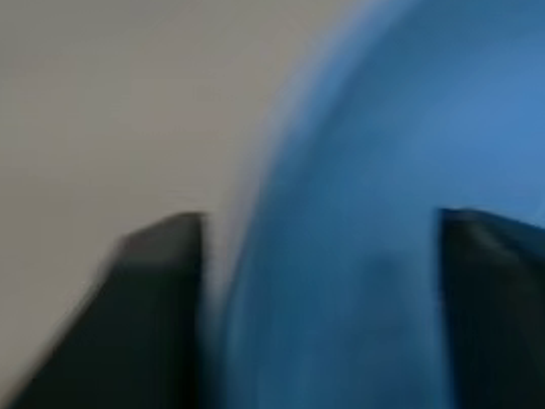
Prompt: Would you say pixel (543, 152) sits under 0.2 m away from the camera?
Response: Yes

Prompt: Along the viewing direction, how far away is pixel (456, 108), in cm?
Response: Roughly 12.2 cm.

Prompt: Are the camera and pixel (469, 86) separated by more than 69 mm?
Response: Yes

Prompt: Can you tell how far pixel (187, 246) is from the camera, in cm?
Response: I'd say 8.5 cm.

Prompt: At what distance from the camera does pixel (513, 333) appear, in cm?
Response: Its depth is about 7.5 cm.

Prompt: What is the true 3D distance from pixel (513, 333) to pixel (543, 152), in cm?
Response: Close to 6.4 cm.

